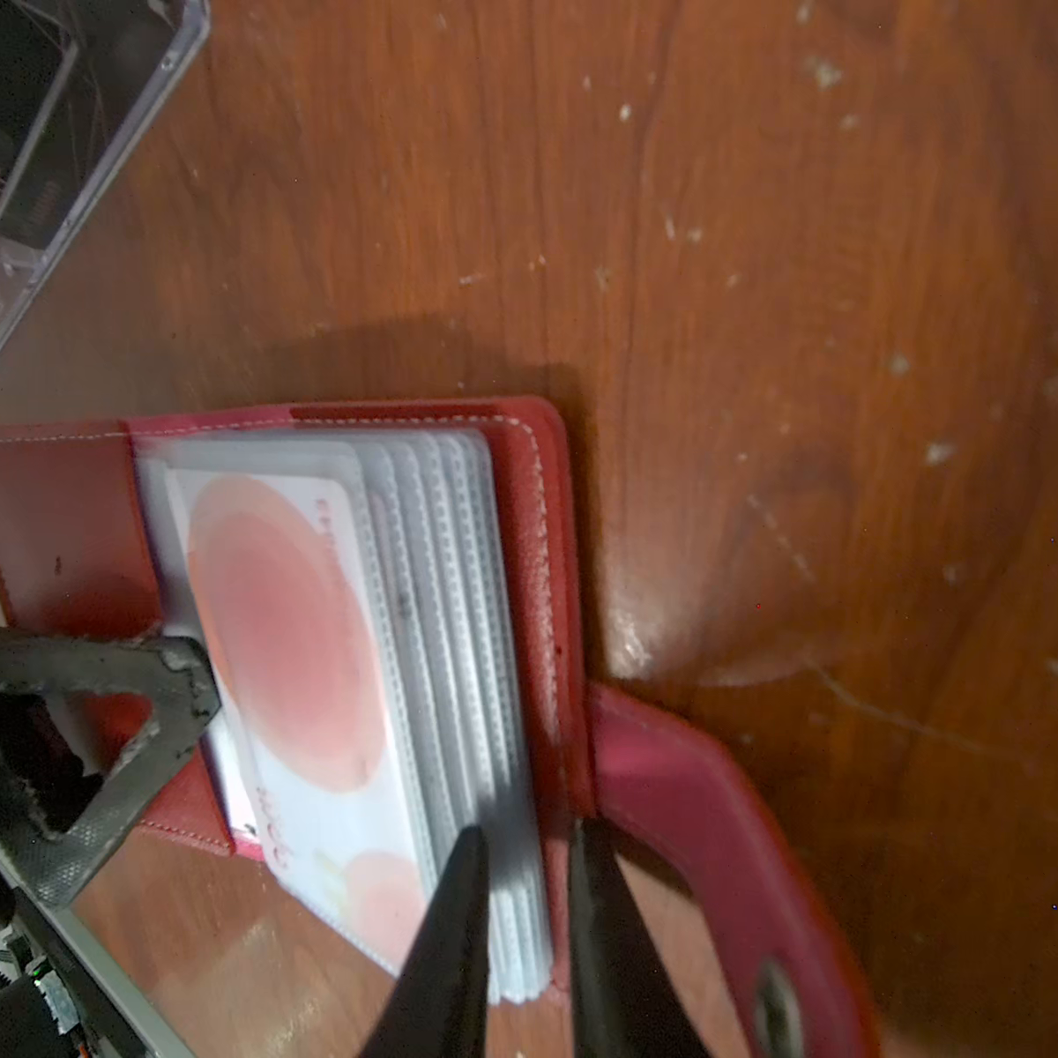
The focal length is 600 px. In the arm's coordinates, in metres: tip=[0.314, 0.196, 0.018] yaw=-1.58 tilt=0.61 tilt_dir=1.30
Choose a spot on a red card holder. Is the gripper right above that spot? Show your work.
Red card holder: at (619, 762)
Going straight down, the gripper lands at: (524, 856)
Error right in the image ≈ 0.012 m
Error up in the image ≈ 0.017 m
Image right, in the arm's axes = (cos(yaw), sin(yaw)) = (cos(-1.58), sin(-1.58)) = (-0.009, -1.000)
Image up, in the arm's axes = (-sin(yaw), cos(yaw)) = (1.000, -0.009)
Move = error right · image right + error up · image up = 0.012 · (-0.009, -1.000) + 0.017 · (1.000, -0.009) = (0.017, -0.012) m
New position = tip + move = (0.314, 0.196) + (0.017, -0.012) = (0.331, 0.184) m
Distance to move = √(0.017² + (-0.012)²) = 0.021 m
Lined up (within 0.02 m)? 0.021 ≥ 0.02, so no
